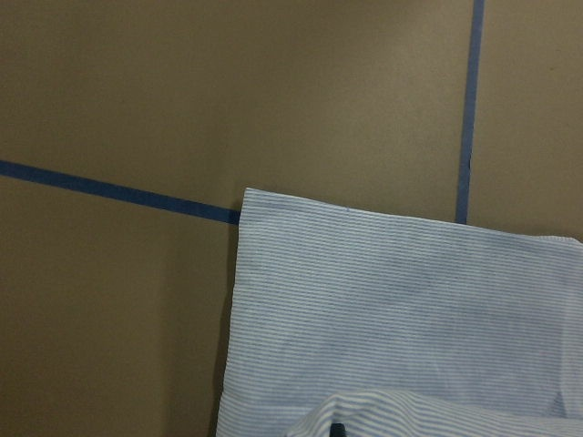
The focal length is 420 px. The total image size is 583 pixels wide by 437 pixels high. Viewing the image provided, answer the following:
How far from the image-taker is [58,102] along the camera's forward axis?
0.948 ft

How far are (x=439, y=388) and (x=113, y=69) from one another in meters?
0.32

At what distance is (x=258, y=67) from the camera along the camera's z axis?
12.54 inches

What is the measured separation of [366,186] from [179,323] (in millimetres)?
163

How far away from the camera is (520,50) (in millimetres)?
363

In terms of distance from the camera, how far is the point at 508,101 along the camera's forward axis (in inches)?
13.87

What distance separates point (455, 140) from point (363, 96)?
0.267ft

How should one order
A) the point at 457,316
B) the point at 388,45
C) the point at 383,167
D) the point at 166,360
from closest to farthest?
the point at 166,360 → the point at 457,316 → the point at 383,167 → the point at 388,45

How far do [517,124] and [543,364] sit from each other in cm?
19.0

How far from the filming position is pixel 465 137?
338mm

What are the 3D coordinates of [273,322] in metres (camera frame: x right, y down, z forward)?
(-0.012, 0.065, 0.271)

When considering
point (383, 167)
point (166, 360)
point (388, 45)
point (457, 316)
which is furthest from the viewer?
point (388, 45)

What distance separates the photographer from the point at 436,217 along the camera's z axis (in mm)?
319

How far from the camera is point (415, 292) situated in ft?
0.97

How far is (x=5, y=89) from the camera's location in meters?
0.28

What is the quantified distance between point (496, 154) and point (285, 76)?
0.589ft

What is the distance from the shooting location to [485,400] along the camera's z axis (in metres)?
0.29

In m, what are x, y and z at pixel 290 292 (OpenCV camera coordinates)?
(-0.001, 0.047, 0.277)

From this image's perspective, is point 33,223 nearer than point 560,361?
Yes

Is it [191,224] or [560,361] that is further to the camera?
[560,361]

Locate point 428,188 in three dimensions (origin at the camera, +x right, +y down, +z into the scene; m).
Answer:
(0.104, -0.025, 0.324)

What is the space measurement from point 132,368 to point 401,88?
28.2 cm

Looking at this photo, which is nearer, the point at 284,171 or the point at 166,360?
the point at 166,360
